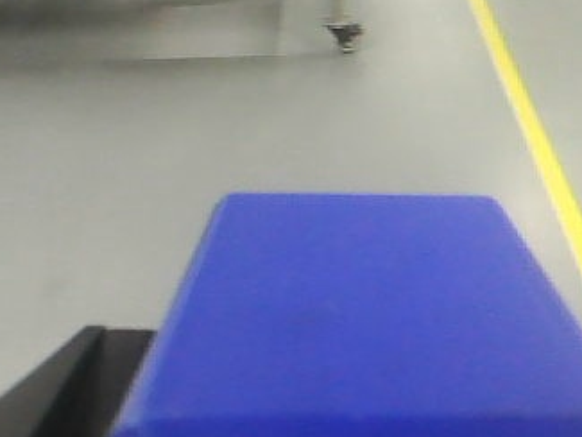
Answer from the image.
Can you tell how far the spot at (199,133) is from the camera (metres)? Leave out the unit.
2.32
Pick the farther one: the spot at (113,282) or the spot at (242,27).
spot at (242,27)
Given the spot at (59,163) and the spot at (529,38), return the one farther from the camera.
spot at (529,38)
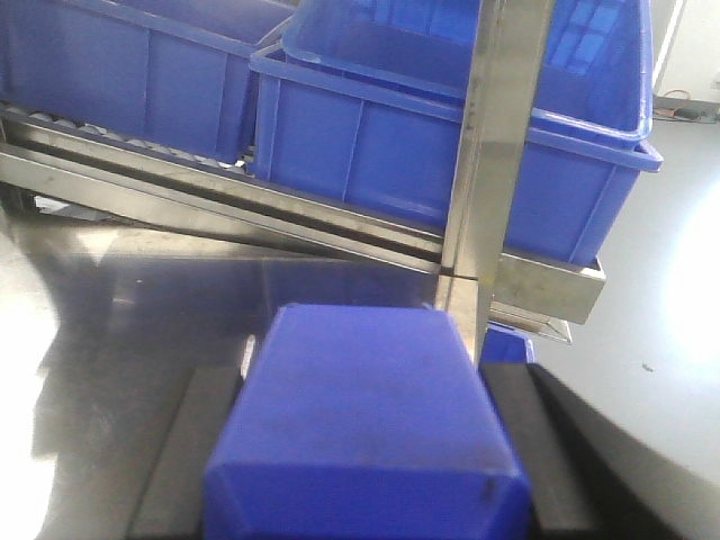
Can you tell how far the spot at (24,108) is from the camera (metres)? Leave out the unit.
0.77
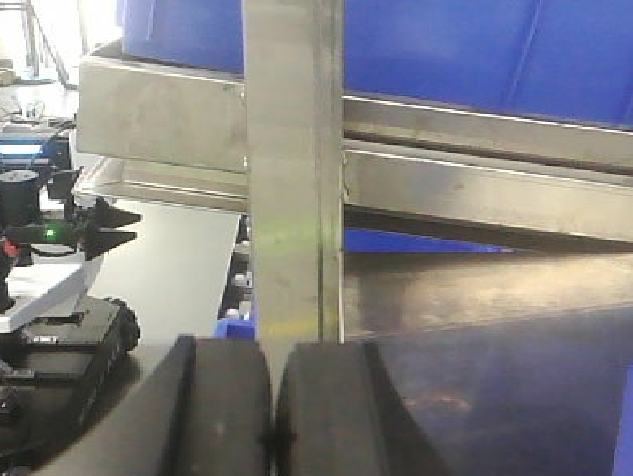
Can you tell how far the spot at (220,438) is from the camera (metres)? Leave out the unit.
0.09
